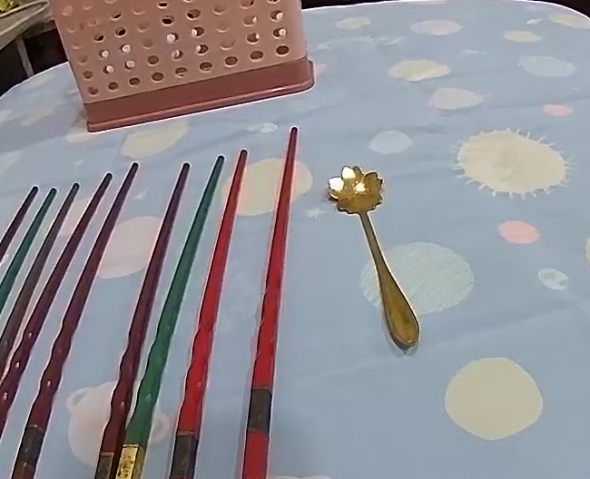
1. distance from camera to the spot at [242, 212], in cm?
29.9 cm
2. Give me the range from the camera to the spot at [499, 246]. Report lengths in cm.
24.6 cm
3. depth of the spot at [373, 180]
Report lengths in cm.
29.1 cm
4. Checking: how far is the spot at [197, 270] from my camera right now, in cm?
26.9 cm
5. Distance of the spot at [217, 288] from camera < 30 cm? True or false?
true
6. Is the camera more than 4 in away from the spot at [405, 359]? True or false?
true
